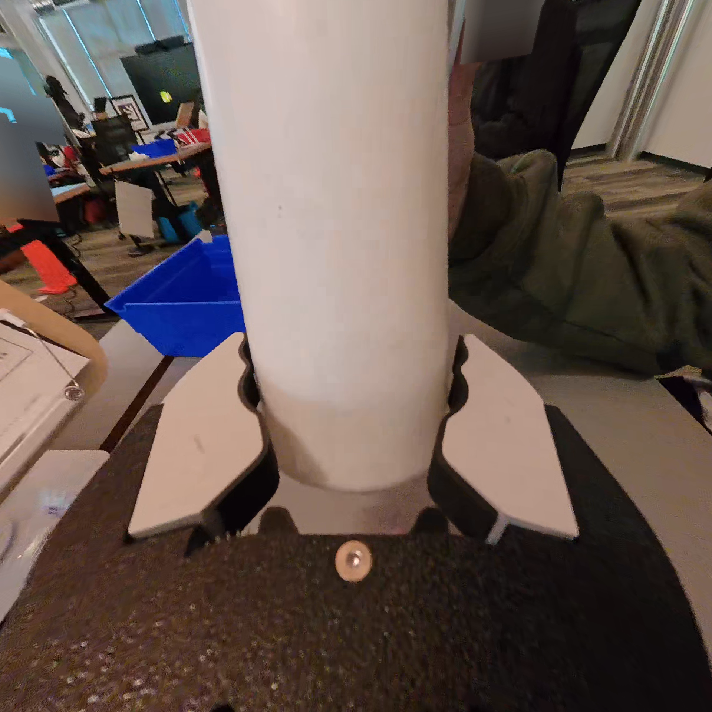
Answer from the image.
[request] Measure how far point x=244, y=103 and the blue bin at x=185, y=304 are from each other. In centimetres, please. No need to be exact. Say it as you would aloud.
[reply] thirty-four centimetres
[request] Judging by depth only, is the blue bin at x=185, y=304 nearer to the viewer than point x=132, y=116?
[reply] yes
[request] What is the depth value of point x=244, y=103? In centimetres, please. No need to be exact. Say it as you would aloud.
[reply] seven centimetres
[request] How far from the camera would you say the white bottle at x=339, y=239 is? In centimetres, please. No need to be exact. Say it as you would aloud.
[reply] seven centimetres
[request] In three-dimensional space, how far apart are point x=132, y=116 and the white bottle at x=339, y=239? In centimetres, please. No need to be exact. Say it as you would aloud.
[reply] four hundred seventy-eight centimetres
